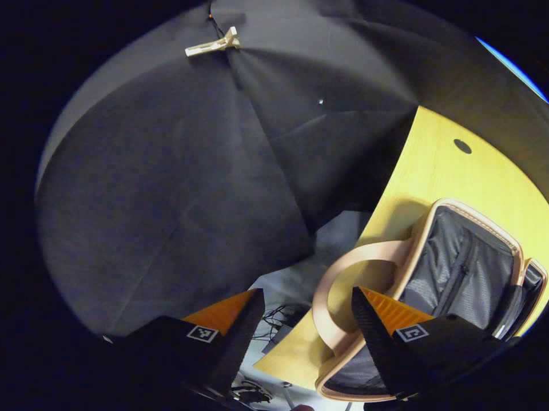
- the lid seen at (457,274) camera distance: 12 centimeters.
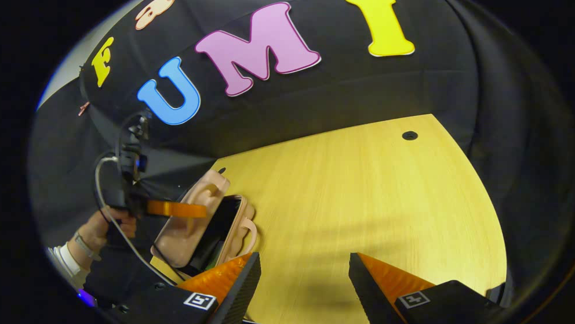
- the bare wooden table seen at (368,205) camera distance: 39 centimeters.
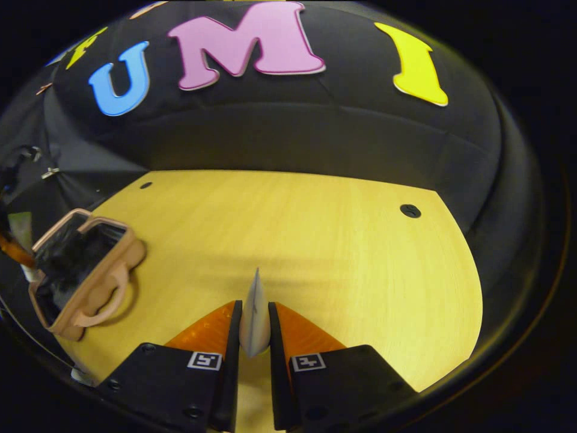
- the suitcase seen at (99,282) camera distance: 18 centimeters.
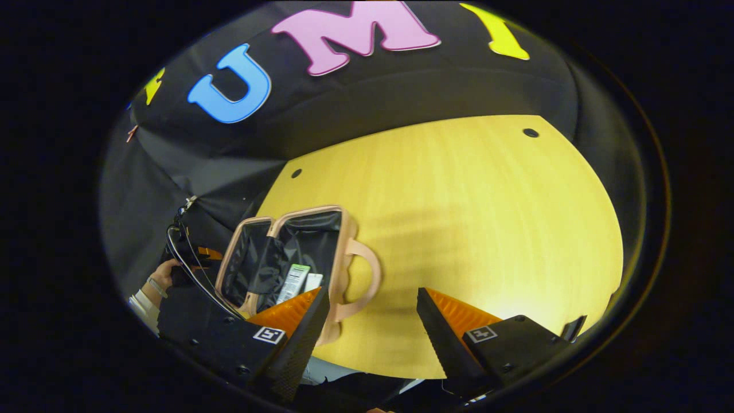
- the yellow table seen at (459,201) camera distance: 34 centimeters.
